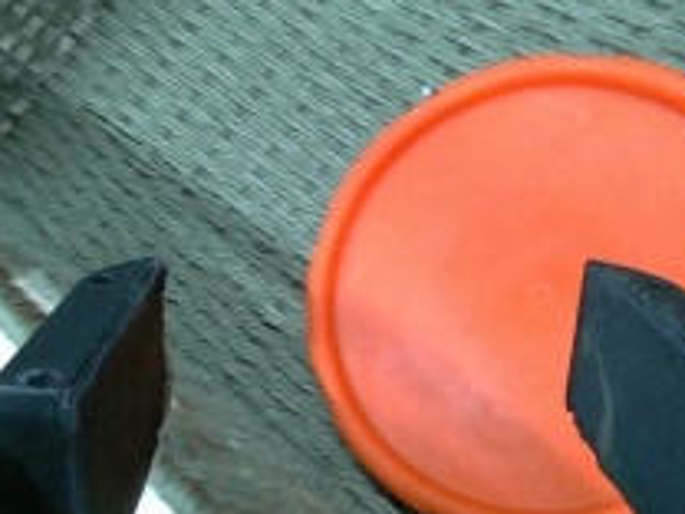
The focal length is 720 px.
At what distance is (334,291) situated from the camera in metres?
0.241

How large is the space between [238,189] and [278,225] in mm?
26

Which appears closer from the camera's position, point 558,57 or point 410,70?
point 558,57

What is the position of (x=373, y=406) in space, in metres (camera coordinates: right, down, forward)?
(0.009, 0.047, 0.224)

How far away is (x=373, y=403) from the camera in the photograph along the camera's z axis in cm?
22.5

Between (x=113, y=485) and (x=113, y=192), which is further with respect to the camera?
(x=113, y=192)

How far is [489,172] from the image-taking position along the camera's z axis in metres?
0.237

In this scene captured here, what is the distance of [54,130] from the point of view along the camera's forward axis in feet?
1.129

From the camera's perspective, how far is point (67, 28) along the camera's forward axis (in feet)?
1.143

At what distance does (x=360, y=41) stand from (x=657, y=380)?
0.239 metres

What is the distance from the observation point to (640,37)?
254 mm

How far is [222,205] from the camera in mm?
295

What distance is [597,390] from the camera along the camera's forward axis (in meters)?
0.097

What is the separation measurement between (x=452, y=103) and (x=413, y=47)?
54 mm

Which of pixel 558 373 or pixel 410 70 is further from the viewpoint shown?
pixel 410 70

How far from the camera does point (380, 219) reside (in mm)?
243

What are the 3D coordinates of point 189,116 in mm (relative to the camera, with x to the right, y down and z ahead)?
(-69, -63, 319)

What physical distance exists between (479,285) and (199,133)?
149 millimetres

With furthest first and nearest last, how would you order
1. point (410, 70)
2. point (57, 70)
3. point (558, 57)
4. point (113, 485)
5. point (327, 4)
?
point (57, 70), point (327, 4), point (410, 70), point (558, 57), point (113, 485)

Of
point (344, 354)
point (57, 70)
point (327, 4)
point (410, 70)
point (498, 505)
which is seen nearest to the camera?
point (498, 505)

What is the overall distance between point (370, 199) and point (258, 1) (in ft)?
0.439

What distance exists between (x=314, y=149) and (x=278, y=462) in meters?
0.123

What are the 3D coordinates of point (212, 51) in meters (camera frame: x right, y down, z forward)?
(-0.060, -0.095, 0.327)
